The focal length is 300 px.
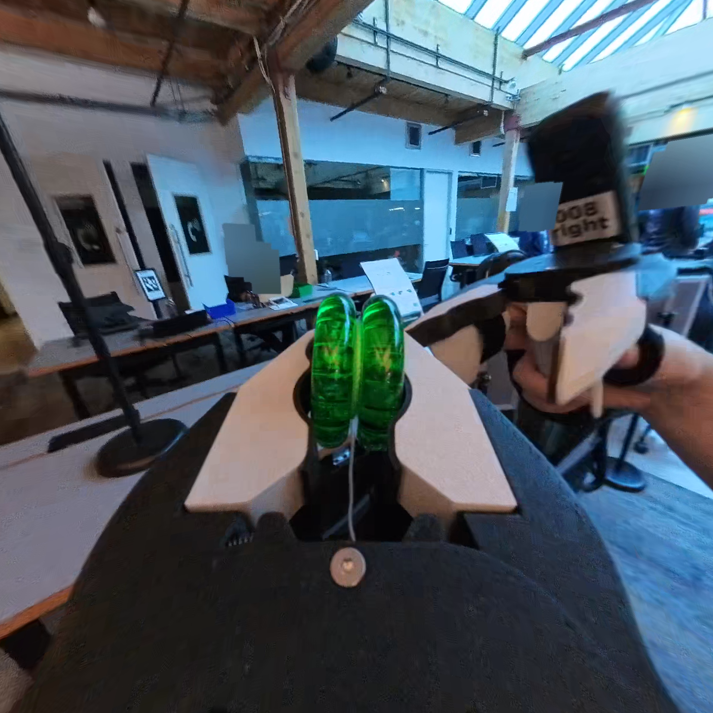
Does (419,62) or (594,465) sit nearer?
(594,465)

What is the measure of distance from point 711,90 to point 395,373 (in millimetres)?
7466

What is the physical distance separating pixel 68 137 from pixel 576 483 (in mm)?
5822

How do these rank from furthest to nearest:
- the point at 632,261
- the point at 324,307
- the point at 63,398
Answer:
the point at 63,398
the point at 632,261
the point at 324,307

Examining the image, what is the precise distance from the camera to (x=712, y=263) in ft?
5.793

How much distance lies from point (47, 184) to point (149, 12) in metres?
2.165

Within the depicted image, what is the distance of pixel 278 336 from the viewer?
3.567 metres

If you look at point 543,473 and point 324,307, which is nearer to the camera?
point 543,473

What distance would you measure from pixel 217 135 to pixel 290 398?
587.9 cm

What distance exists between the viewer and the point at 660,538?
134.1 centimetres

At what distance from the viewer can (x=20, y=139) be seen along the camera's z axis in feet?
11.093

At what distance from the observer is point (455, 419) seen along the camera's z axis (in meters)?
0.084

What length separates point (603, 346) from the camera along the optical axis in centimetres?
11.0

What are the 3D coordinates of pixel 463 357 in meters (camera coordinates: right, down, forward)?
(0.073, 0.001, 0.204)

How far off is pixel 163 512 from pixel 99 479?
3.484 ft

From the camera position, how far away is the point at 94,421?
3.637ft

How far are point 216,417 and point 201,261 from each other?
5.275 metres

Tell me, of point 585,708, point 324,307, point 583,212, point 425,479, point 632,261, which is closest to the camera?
point 585,708

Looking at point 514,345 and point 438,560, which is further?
point 514,345

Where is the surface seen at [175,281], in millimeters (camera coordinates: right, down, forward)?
(-2833, -1181, 4714)

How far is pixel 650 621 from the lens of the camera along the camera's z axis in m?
1.077

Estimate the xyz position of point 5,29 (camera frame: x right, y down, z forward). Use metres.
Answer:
(-3.228, -3.006, 2.774)

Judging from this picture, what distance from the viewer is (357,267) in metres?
4.091
